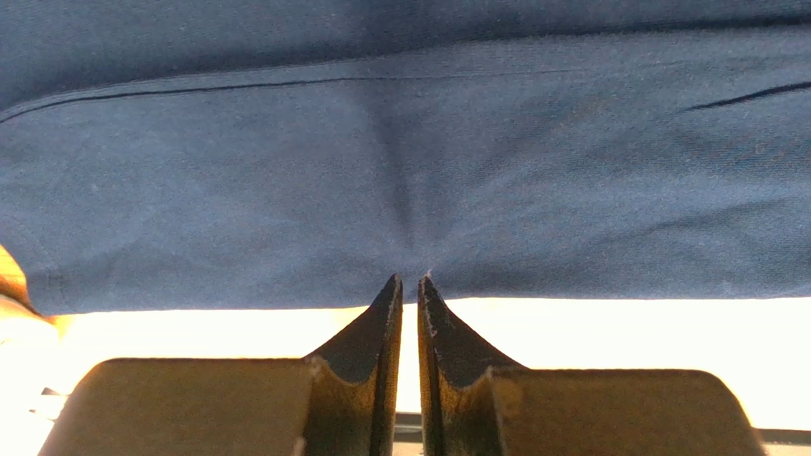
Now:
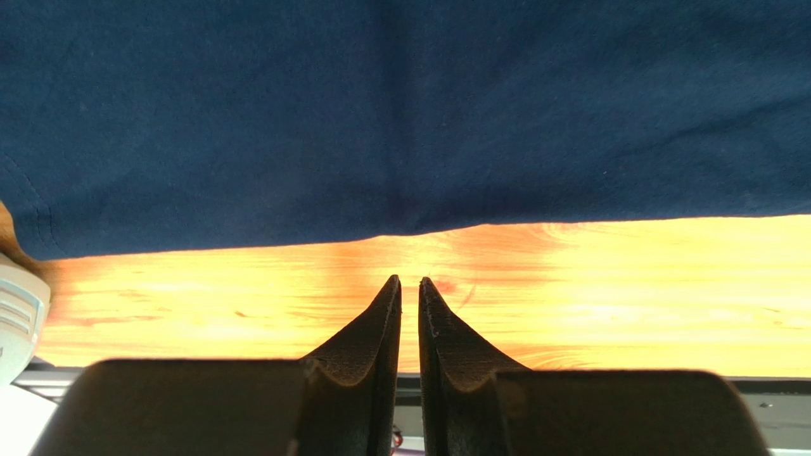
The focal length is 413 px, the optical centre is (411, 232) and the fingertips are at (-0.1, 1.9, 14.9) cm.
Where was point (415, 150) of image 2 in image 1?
[406, 232]
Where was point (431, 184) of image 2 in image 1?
[422, 260]
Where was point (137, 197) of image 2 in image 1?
[143, 263]
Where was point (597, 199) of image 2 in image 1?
[581, 281]
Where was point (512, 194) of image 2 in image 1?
[499, 275]
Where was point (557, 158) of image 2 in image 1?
[542, 242]
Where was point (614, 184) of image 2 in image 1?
[597, 268]
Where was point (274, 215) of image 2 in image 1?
[273, 283]
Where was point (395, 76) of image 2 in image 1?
[387, 172]
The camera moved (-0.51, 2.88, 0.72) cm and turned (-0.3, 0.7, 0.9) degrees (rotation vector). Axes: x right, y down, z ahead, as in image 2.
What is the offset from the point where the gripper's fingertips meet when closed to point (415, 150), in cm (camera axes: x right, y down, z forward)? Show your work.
Match in image 1: (406, 232)
Lens distortion: small
Corrected for the turn = (406, 232) rotated by (0.3, -0.7, -0.9) degrees = (401, 230)
Shift in y = 230 - 150 = 80 px
Pixels from centre = 230 - 232 = -2 px
Depth = (focal length * move down - pixels from centre * move ahead) / shift = (413 * 2.88 - (-2) * 0.72) / 80 = (1189.44 - (-1.44)) / 80 = 1190.88 / 80 = 14.9 cm
Right of the camera = (x - centre x) * depth / focal length = (415 - 411) * 14.9 / 413 = 0.1 cm
Down from the camera = (y - centre y) * depth / focal length = (150 - 232) * 14.9 / 413 = -3.0 cm
From the fingertips = (right, down, depth) - fingertips = (0.1, -3.0, 14.9) - (-0.1, 1.9, 14.9) = (0.2, -4.9, 0.0) cm
Is that point where the fingertips would close? no
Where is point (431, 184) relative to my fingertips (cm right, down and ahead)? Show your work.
Match in image 1: (422, 260)
Lens distortion: small
Corrected for the turn = (422, 260) rotated by (0.3, -0.7, -0.9) degrees = (417, 258)
Shift in y = 258 - 184 = 74 px
Pixels from centre = 258 - 232 = 26 px
Depth = (focal length * move down - pixels from centre * move ahead) / shift = (413 * 2.88 - 26 * 0.72) / 74 = (1189.44 - 18.72) / 74 = 1170.72 / 74 = 15.8 cm
Right of the camera = (x - centre x) * depth / focal length = (431 - 411) * 15.8 / 413 = 0.8 cm
Down from the camera = (y - centre y) * depth / focal length = (184 - 232) * 15.8 / 413 = -1.8 cm
From the fingertips = (right, down, depth) - fingertips = (0.8, -1.8, 15.8) - (-0.1, 1.9, 14.9) = (0.9, -3.7, 0.9) cm
Is that point where the fingertips would close? no
